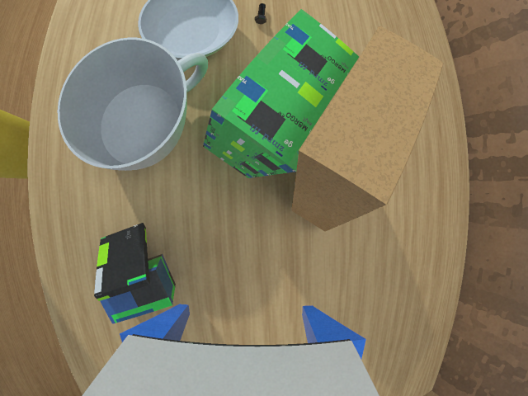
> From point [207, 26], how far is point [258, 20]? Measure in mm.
About 59 mm
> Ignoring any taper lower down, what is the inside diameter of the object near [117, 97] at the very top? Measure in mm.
About 93 mm
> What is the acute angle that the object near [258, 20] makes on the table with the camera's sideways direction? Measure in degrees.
About 85°
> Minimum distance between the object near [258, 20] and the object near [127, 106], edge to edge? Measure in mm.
About 105 mm
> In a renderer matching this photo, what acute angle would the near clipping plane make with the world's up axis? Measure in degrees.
About 74°
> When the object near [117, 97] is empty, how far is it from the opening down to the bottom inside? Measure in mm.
About 78 mm
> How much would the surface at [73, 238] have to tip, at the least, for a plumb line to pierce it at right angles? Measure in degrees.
About 0°
